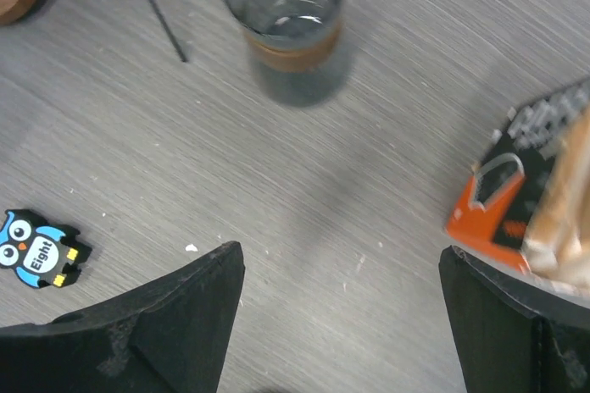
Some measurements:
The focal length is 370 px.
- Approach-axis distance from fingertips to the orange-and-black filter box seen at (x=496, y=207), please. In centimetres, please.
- Approximately 8.7 centimetres.
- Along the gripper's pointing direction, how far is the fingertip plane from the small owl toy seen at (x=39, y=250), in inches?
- 3.5 inches more.
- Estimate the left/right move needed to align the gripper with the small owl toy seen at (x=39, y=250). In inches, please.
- It's 10.1 inches left.
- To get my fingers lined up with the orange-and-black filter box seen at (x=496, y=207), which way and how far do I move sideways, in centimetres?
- 11.0 centimetres right or so.
